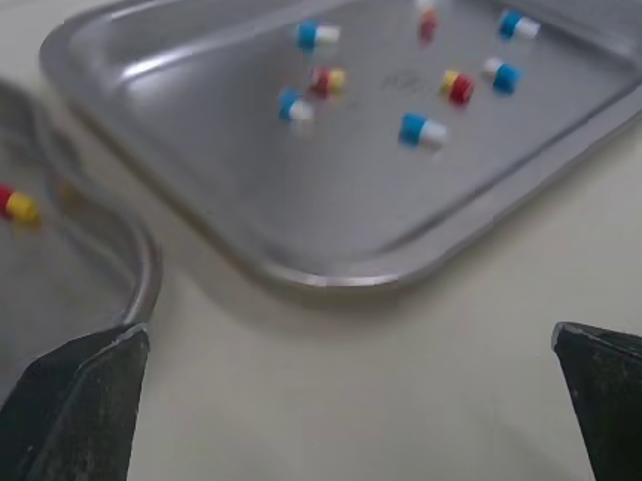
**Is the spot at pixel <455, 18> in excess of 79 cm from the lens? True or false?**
false

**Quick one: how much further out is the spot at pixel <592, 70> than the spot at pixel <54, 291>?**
15.2 cm

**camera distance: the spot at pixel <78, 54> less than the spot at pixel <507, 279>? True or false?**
false

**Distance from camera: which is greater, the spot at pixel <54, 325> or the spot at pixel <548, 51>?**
the spot at pixel <548, 51>

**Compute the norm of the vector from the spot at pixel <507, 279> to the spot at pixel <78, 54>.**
18.8 cm

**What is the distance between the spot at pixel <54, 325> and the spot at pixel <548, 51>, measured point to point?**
29.8 cm

